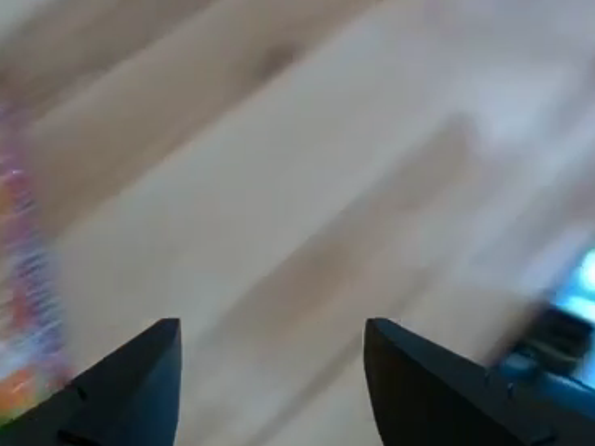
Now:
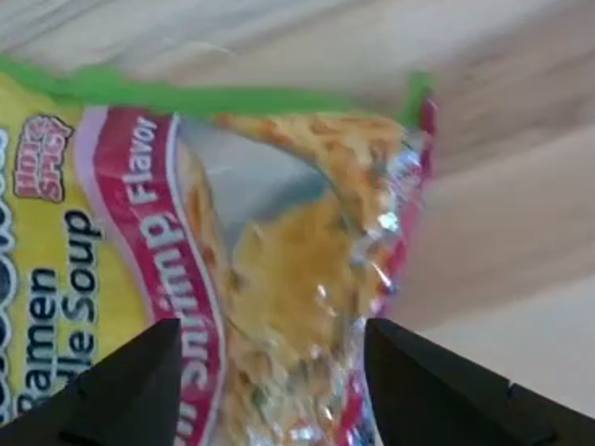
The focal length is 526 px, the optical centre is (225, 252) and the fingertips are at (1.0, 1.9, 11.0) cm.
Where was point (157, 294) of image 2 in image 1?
out of view
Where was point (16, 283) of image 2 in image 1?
out of view
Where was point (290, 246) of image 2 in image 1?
out of view
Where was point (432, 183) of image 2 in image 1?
[21, 129]
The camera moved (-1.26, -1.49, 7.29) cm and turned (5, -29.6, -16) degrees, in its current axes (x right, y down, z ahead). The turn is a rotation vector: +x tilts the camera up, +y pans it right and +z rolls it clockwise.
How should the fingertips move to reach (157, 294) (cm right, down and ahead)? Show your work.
Same point in image 1: out of view, so can't triangulate
Estimated depth ≈ 11.0 cm
Right of the camera = (x - centre x) · depth / focal length = (157 - 225) · 11.0 / 526 = -1.4 cm
Down from the camera = (y - centre y) · depth / focal length = (294 - 252) · 11.0 / 526 = 0.9 cm
Offset = (right, down, depth) - fingertips = (-1.4, 0.9, 11.0) - (1.0, 1.9, 11.0) = (-2.4, -1.0, 0.0) cm
Would the fingertips close on that exact spot? maybe
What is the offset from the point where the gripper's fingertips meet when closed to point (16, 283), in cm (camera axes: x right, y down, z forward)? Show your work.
Same point in image 1: out of view, so can't triangulate
Estimated depth ≈ 11.2 cm
Right of the camera = (x - centre x) · depth / focal length = (16 - 225) · 11.2 / 526 = -4.5 cm
Down from the camera = (y - centre y) · depth / focal length = (283 - 252) · 11.2 / 526 = 0.7 cm
Offset = (right, down, depth) - fingertips = (-4.5, 0.7, 11.2) - (1.0, 1.9, 11.0) = (-5.5, -1.2, 0.2) cm
Would the fingertips close on that exact spot? no
